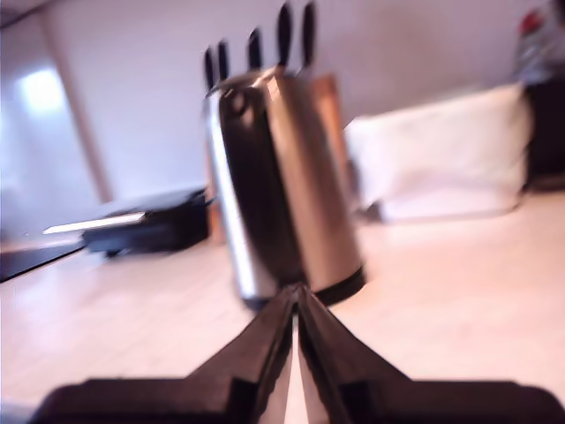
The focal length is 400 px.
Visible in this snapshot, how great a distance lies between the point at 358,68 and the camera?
82.1 cm

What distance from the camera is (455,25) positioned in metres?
0.752

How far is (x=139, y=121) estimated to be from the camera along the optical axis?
1.070m

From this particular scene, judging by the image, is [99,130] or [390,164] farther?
[99,130]

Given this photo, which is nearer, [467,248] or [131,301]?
[467,248]

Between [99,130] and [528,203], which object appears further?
[99,130]

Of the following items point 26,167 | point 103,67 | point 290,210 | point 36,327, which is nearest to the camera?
point 290,210

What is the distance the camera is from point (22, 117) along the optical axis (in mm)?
1207

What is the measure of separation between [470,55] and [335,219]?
52.3 centimetres

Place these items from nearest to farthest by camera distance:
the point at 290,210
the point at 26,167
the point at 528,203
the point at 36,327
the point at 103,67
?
the point at 290,210, the point at 36,327, the point at 528,203, the point at 103,67, the point at 26,167

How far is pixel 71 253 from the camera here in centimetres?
105.9

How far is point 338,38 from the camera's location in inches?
32.48

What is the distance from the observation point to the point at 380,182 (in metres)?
0.635

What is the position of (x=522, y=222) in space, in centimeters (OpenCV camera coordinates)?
(33.3, 1.5, 57.3)

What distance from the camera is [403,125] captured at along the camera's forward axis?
23.69 inches

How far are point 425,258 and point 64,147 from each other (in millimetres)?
1089

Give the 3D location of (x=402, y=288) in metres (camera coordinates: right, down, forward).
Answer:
(0.125, 0.083, 0.438)

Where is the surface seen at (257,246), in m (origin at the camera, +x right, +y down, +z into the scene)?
(-0.031, 0.035, 0.410)

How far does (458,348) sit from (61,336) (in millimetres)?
456

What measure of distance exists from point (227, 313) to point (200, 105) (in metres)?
0.671

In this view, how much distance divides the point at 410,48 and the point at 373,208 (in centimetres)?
32.9

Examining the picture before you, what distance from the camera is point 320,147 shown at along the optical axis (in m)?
0.418

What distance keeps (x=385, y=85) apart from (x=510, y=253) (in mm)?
457
